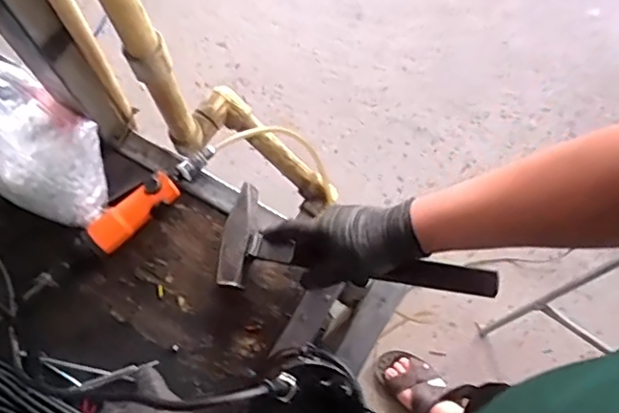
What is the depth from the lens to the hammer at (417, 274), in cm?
64.7
